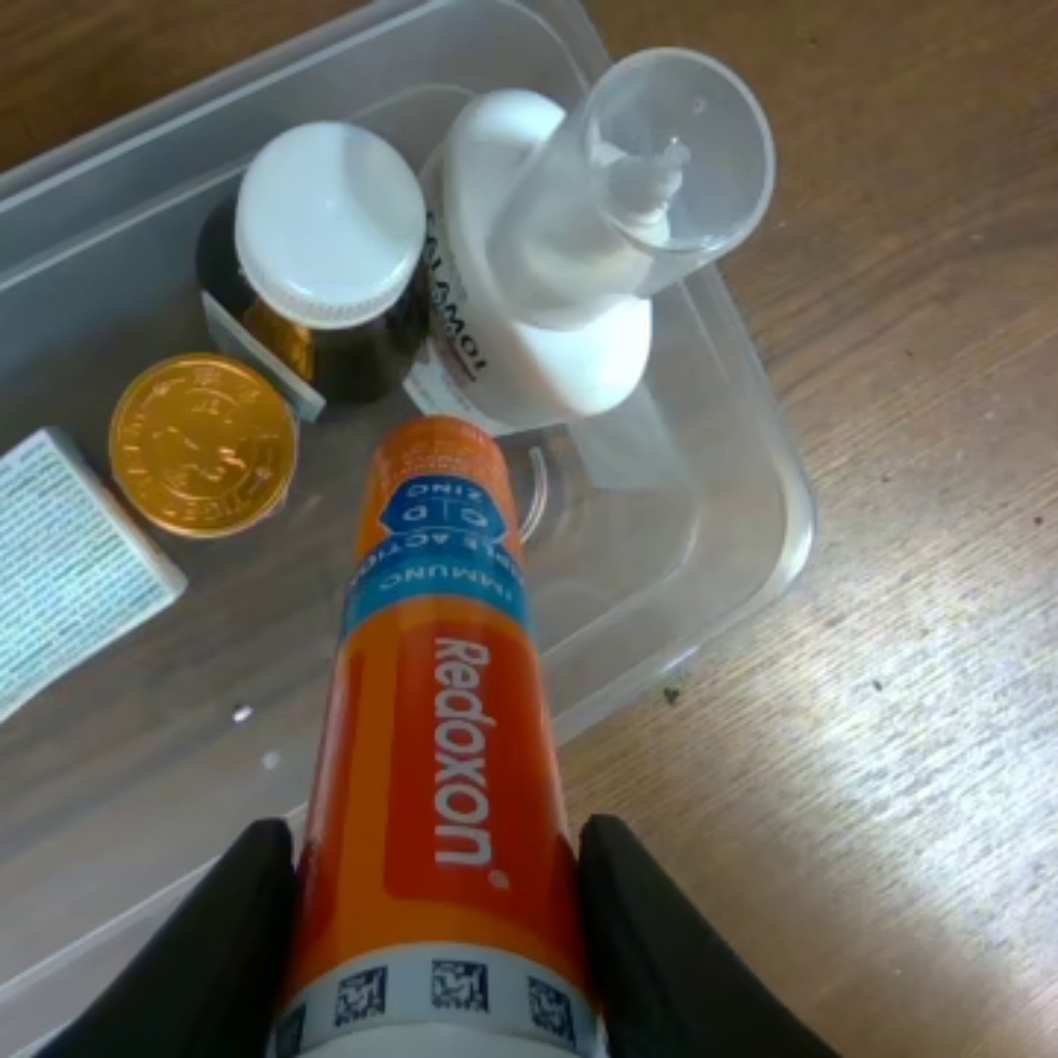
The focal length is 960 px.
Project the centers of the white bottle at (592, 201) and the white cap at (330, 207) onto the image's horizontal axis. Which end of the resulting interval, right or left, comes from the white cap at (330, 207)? Left
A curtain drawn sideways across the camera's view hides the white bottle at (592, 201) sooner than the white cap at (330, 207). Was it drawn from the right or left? Right
